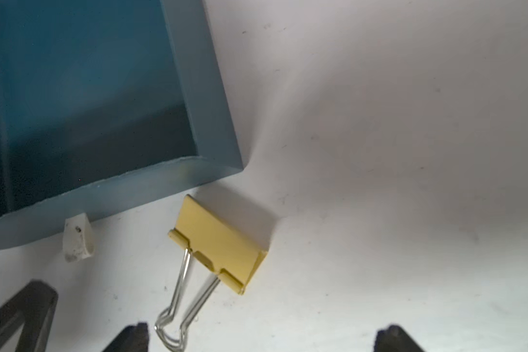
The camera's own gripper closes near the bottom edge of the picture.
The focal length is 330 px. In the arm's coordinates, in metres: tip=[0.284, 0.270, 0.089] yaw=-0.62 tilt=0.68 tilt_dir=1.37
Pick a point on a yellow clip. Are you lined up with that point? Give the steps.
Yellow clip: pixel (207, 237)
Going straight down, the gripper lands at: (308, 282)
Offset right in the image ≈ -0.052 m
Offset up in the image ≈ 0.021 m
Image right, in the arm's axes = (cos(yaw), sin(yaw)) = (cos(-0.62), sin(-0.62)) = (0.814, -0.581)
Image up, in the arm's axes = (-sin(yaw), cos(yaw)) = (0.581, 0.814)
Move = offset right · image right + offset up · image up = -0.052 · (0.814, -0.581) + 0.021 · (0.581, 0.814) = (-0.030, 0.047) m
Target = tip + move = (0.284, 0.270) + (-0.030, 0.047) = (0.254, 0.317) m
Distance to move = √((-0.030)² + 0.047²) = 0.056 m
Lined up (within 0.02 m)? 0.056 ≥ 0.02, so no
